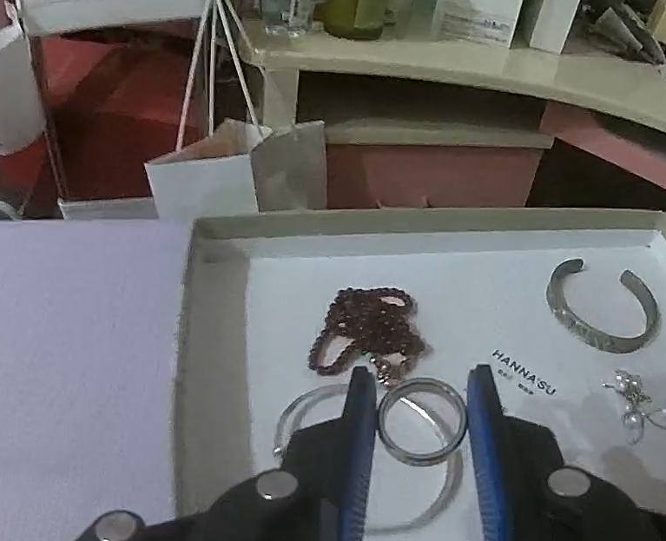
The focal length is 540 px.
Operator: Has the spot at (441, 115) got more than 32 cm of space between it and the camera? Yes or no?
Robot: Yes
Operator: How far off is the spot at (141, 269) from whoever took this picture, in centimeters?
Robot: 27.7 cm, roughly.
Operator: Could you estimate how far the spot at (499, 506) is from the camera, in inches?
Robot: The camera is 2.9 in from the spot at (499, 506).
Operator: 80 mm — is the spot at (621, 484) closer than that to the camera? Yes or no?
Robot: No
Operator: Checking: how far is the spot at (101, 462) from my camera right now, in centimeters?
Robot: About 19.6 cm.
